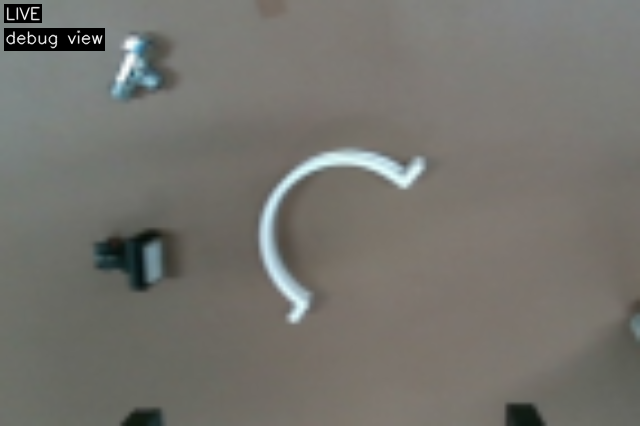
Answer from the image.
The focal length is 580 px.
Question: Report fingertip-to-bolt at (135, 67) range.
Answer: The fingertips are 42.5 centimeters from the bolt at (135, 67).

